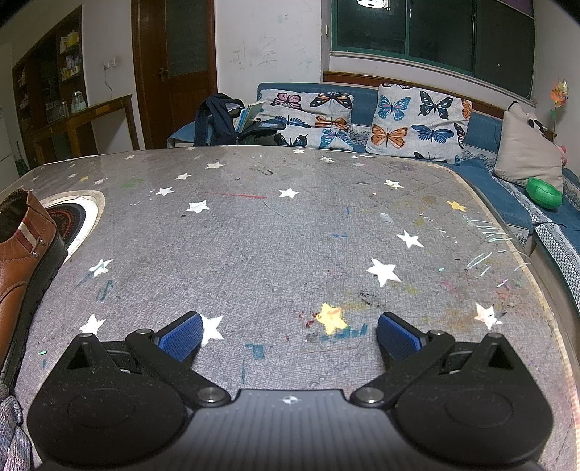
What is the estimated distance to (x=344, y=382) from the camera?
0.404 feet

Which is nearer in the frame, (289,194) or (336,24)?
(289,194)

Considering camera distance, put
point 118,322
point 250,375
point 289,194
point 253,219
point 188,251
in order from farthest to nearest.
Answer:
point 289,194
point 253,219
point 188,251
point 118,322
point 250,375

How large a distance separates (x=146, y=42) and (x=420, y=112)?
226.5cm

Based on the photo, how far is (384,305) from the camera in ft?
0.54

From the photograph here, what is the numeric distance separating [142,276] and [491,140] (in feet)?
6.58

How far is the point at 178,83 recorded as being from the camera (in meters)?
1.95

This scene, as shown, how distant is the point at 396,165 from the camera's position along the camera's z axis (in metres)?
0.37

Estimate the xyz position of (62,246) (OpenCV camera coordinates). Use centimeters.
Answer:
(-22.4, -0.4, 19.5)

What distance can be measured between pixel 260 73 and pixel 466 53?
191.0 centimetres

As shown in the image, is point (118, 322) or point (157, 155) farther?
point (157, 155)

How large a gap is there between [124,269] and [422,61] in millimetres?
2631

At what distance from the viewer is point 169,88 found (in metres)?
2.00

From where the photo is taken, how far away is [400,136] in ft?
4.38

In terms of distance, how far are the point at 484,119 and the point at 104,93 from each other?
323.0cm

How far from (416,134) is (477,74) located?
1404mm

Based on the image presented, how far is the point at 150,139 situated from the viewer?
209.4 cm

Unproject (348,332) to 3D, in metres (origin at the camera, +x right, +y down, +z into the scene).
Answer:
(0.034, 0.048, 0.149)

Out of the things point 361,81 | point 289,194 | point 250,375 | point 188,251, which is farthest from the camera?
point 361,81

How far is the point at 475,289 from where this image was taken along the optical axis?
170 millimetres

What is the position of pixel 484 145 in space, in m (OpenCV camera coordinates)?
(1.300, -0.699, 1.348)

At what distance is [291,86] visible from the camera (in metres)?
1.50

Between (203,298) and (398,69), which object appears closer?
(203,298)
